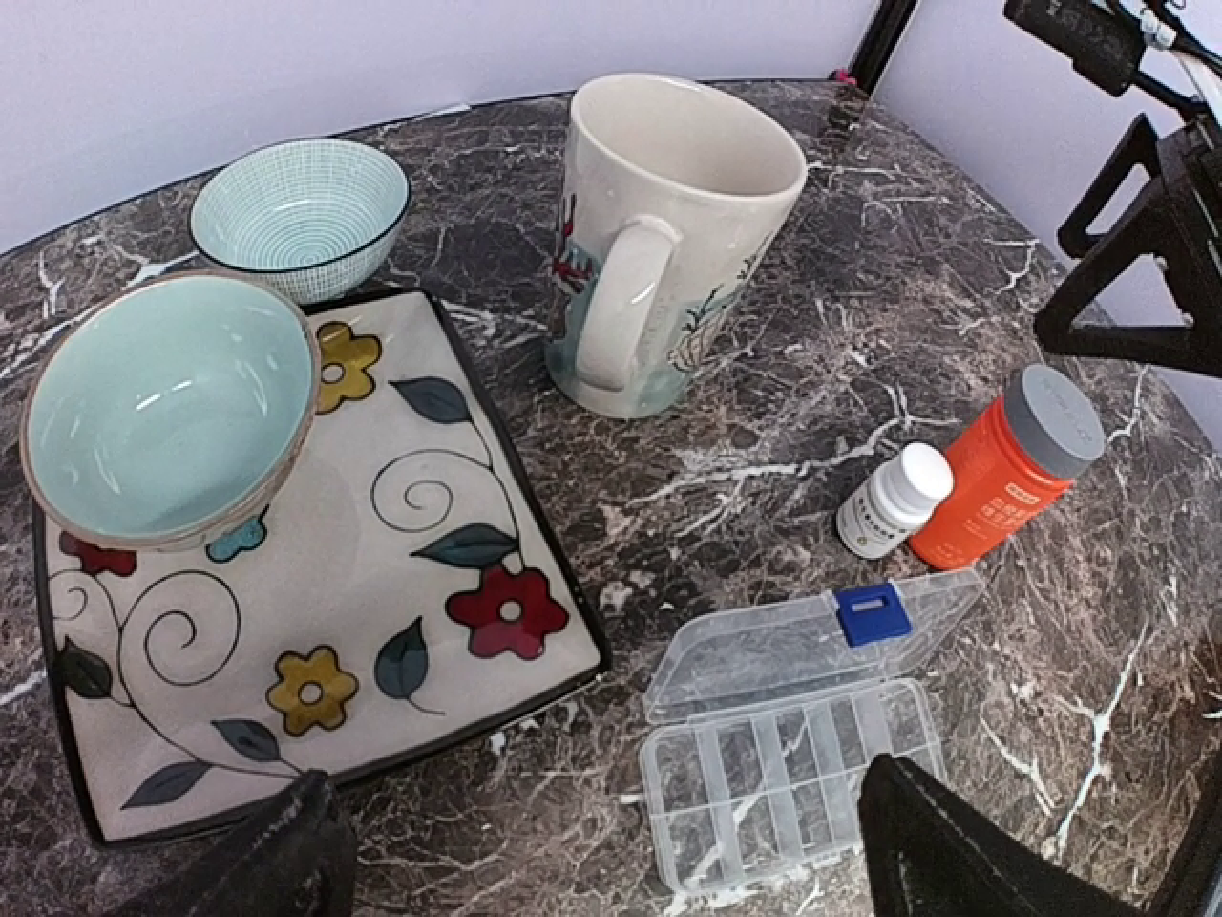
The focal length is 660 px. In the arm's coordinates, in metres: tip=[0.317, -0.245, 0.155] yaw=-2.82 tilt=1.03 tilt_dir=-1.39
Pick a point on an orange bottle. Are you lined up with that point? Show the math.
Orange bottle: at (1037, 438)
Going straight down, the gripper lands at: (523, 831)
Error right in the picture: about 0.189 m
Error up in the picture: about 0.125 m
Picture right, in the arm's axes = (cos(yaw), sin(yaw)) = (cos(-2.82), sin(-2.82)) = (-0.949, -0.316)
Picture up, in the arm's axes = (-sin(yaw), cos(yaw)) = (0.316, -0.949)
Move = error right * picture right + error up * picture up = 0.189 * (-0.949, -0.316) + 0.125 * (0.316, -0.949) = (-0.140, -0.178) m
New position = tip + move = (0.317, -0.245) + (-0.140, -0.178) = (0.177, -0.423) m
Length of the move = sqrt((-0.140)^2 + (-0.178)^2) = 0.226 m
Lined up (within 0.02 m)? 0.226 >= 0.02, so no
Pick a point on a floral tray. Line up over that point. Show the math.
Floral tray: at (396, 612)
Going straight down, the gripper lands at: (523, 831)
Error right in the picture: about -0.052 m
Error up in the picture: about 0.078 m
Picture right, in the arm's axes = (cos(yaw), sin(yaw)) = (cos(-2.82), sin(-2.82)) = (-0.949, -0.316)
Picture up, in the arm's axes = (-sin(yaw), cos(yaw)) = (0.316, -0.949)
Move = error right * picture right + error up * picture up = -0.052 * (-0.949, -0.316) + 0.078 * (0.316, -0.949) = (0.074, -0.058) m
New position = tip + move = (0.317, -0.245) + (0.074, -0.058) = (0.391, -0.303) m
Length of the move = sqrt(0.074^2 + (-0.058)^2) = 0.094 m
Lined up already (within 0.02 m)? 0.094 >= 0.02, so no
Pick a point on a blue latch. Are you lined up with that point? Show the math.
Blue latch: at (871, 616)
Going straight down, the gripper lands at: (523, 831)
Error right in the picture: about 0.100 m
Error up in the picture: about 0.059 m
Picture right, in the arm's axes = (cos(yaw), sin(yaw)) = (cos(-2.82), sin(-2.82)) = (-0.949, -0.316)
Picture up, in the arm's axes = (-sin(yaw), cos(yaw)) = (0.316, -0.949)
Move = error right * picture right + error up * picture up = 0.100 * (-0.949, -0.316) + 0.059 * (0.316, -0.949) = (-0.076, -0.088) m
New position = tip + move = (0.317, -0.245) + (-0.076, -0.088) = (0.241, -0.333) m
Length of the move = sqrt((-0.076)^2 + (-0.088)^2) = 0.116 m
Lined up (within 0.02 m)? 0.116 >= 0.02, so no
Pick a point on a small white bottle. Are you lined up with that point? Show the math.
Small white bottle: at (905, 488)
Going straight down, the gripper lands at: (523, 831)
Error right in the picture: about 0.151 m
Error up in the picture: about 0.127 m
Picture right, in the arm's axes = (cos(yaw), sin(yaw)) = (cos(-2.82), sin(-2.82)) = (-0.949, -0.316)
Picture up, in the arm's axes = (-sin(yaw), cos(yaw)) = (0.316, -0.949)
Move = error right * picture right + error up * picture up = 0.151 * (-0.949, -0.316) + 0.127 * (0.316, -0.949) = (-0.103, -0.168) m
New position = tip + move = (0.317, -0.245) + (-0.103, -0.168) = (0.214, -0.413) m
Length of the move = sqrt((-0.103)^2 + (-0.168)^2) = 0.197 m
Lined up (within 0.02 m)? 0.197 >= 0.02, so no
